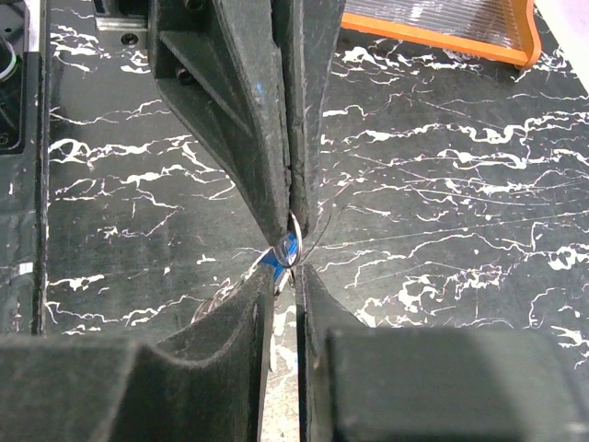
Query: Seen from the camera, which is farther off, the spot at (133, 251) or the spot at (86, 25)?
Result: The spot at (86, 25)
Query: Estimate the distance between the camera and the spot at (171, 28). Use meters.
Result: 0.132 m
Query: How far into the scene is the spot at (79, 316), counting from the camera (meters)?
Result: 0.328 m
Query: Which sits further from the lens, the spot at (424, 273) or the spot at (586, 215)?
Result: The spot at (586, 215)
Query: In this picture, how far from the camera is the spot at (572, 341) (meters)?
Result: 0.398 m
